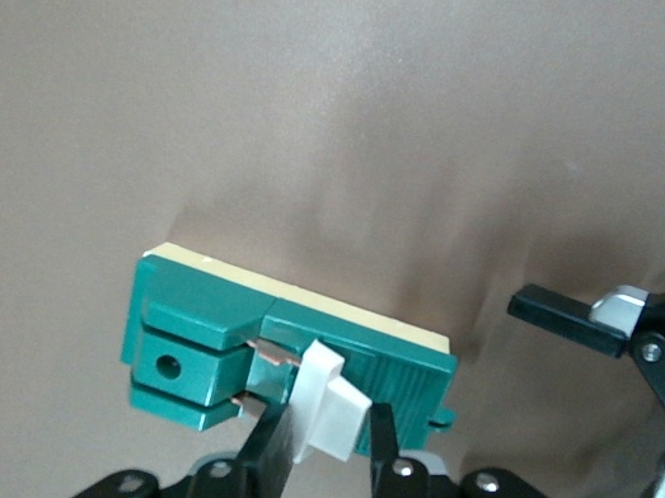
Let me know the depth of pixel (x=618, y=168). about 15.9cm
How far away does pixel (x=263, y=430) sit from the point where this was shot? about 14.1cm
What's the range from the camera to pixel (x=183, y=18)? about 17.3cm
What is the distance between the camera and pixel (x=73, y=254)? about 20.6cm
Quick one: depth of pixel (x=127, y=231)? about 19.8cm
